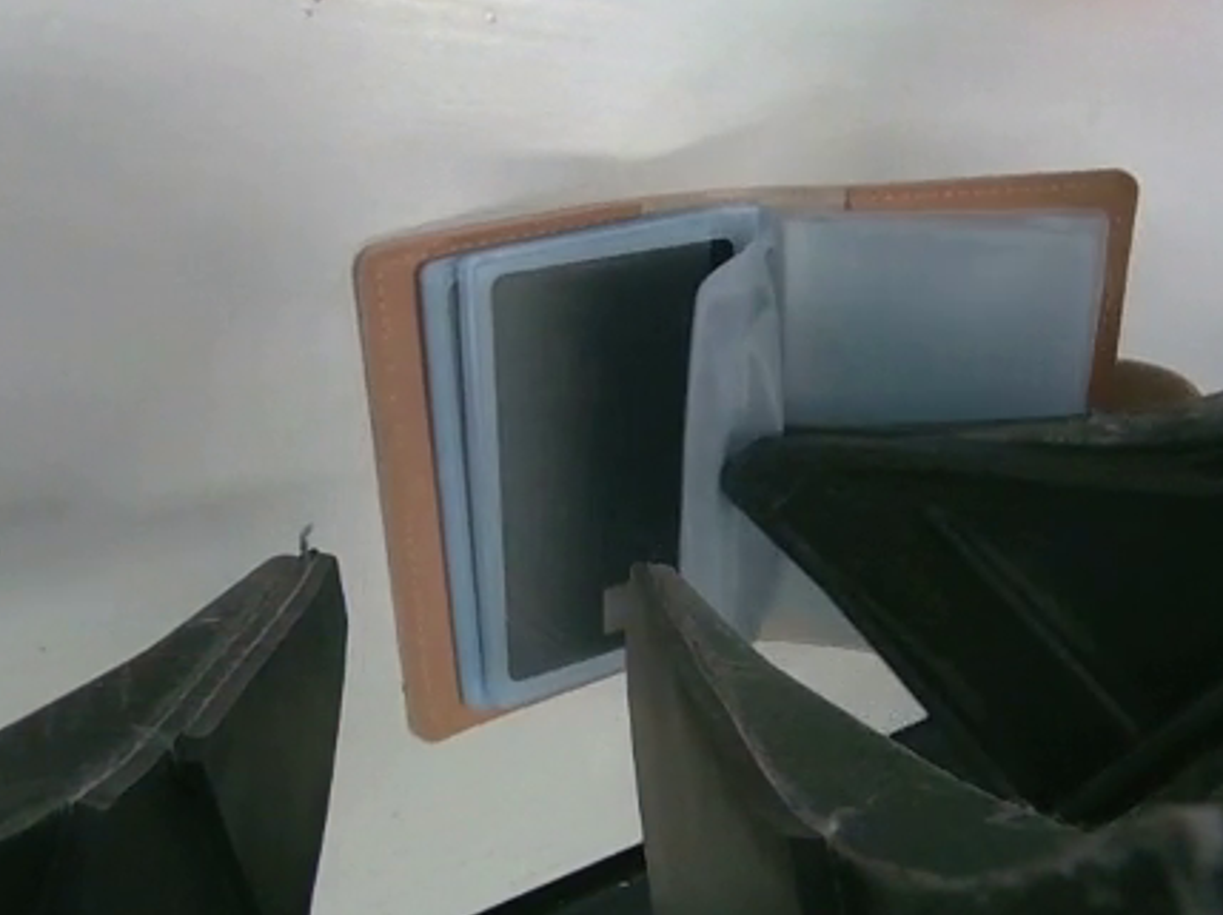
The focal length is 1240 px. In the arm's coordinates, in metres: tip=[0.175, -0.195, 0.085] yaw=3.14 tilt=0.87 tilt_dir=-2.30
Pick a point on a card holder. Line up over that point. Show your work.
Card holder: pixel (557, 352)
Going straight down, the gripper lands at: (206, 439)
Offset right in the image ≈ 0.068 m
Offset up in the image ≈ 0.008 m
Image right, in the arm's axes = (cos(yaw), sin(yaw)) = (cos(3.14), sin(3.14)) = (-1.000, 0.002)
Image up, in the arm's axes = (-sin(yaw), cos(yaw)) = (-0.002, -1.000)
Move = offset right * image right + offset up * image up = 0.068 * (-1.000, 0.002) + 0.008 * (-0.002, -1.000) = (-0.068, -0.008) m
Target = tip + move = (0.175, -0.195) + (-0.068, -0.008) = (0.107, -0.203) m
Distance to move = sqrt((-0.068)^2 + (-0.008)^2) = 0.068 m
Lined up before moving (within 0.02 m)? 0.068 >= 0.02, so no
